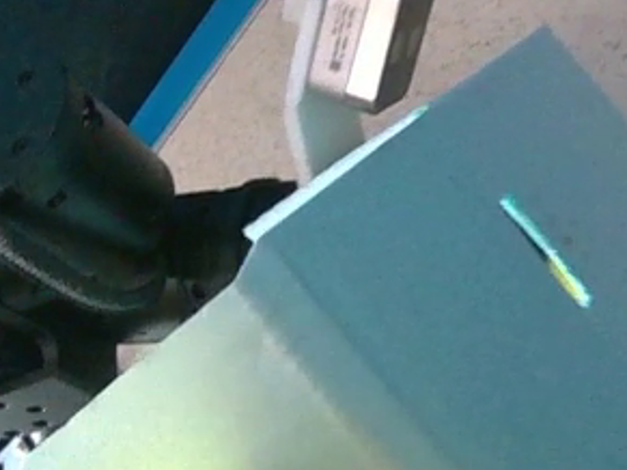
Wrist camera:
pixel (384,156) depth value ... 12.5 cm.
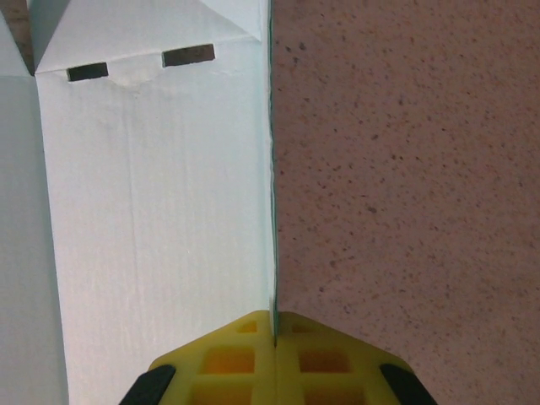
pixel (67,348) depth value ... 15.3 cm.
